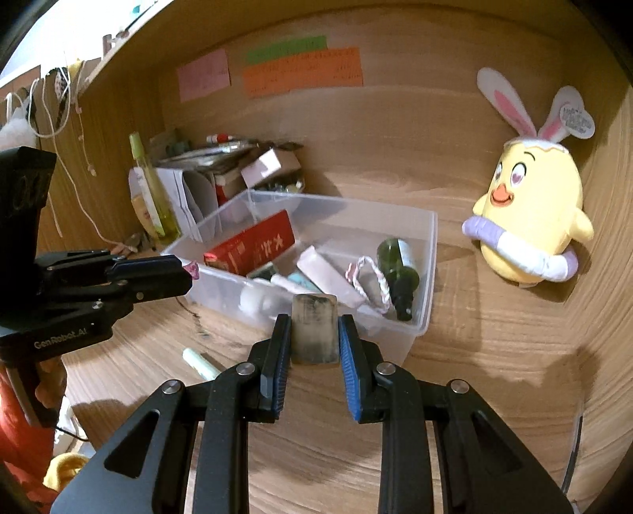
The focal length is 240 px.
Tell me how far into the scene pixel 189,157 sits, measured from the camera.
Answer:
13.7 inches
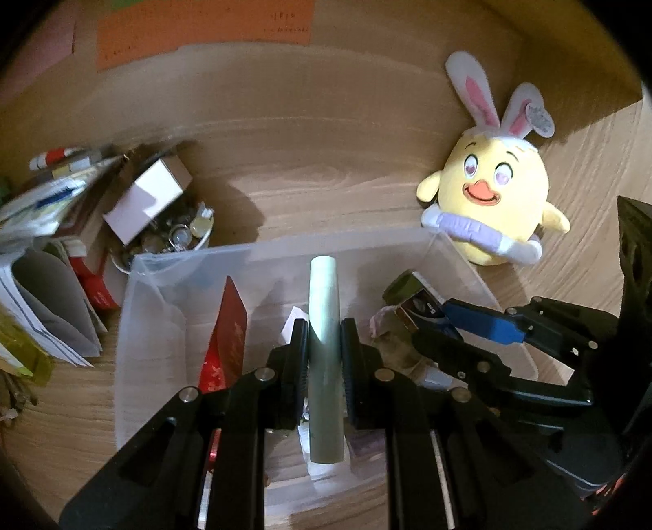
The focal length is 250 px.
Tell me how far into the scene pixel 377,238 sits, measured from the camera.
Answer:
7.8 inches
